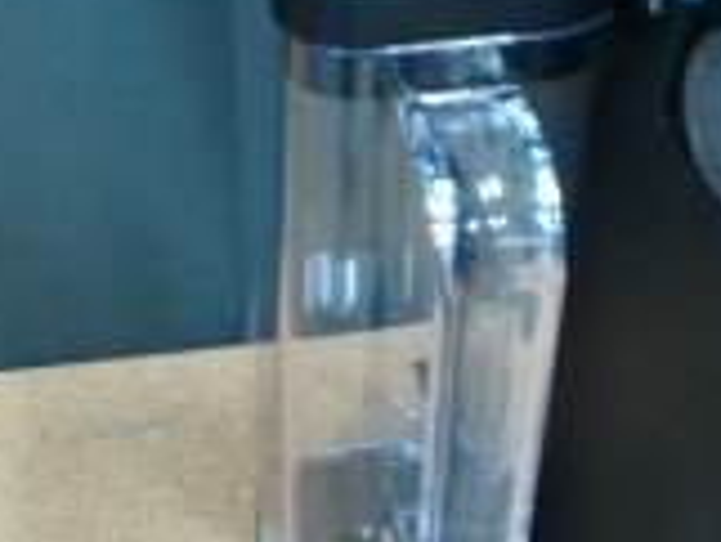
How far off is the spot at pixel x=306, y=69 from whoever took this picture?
29.5cm

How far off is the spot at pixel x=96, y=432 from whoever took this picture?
59.0cm

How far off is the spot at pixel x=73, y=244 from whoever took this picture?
58.4cm

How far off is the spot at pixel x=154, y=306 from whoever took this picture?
61.7cm

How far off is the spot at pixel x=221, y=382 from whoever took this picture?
61.4cm

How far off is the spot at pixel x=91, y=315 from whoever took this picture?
61.3cm

